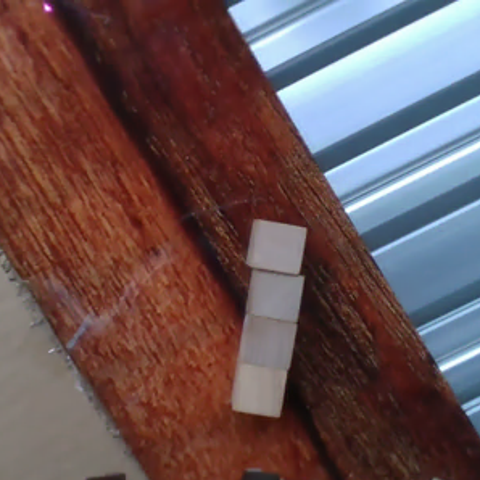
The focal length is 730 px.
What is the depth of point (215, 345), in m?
0.31
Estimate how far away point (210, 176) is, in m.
0.31
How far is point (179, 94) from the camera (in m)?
0.31
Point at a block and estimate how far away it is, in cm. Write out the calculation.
Pixel: (277, 239)
Edges: (250, 243), (303, 251)
Apparent size = √((303 − 250)² + (251 − 243)²) = 54 px
Physical size ≈ 2.1 cm
Distance from the camera = focal length × physical size / apparent size = 730 × 2.1 / 54 = 28.4 cm
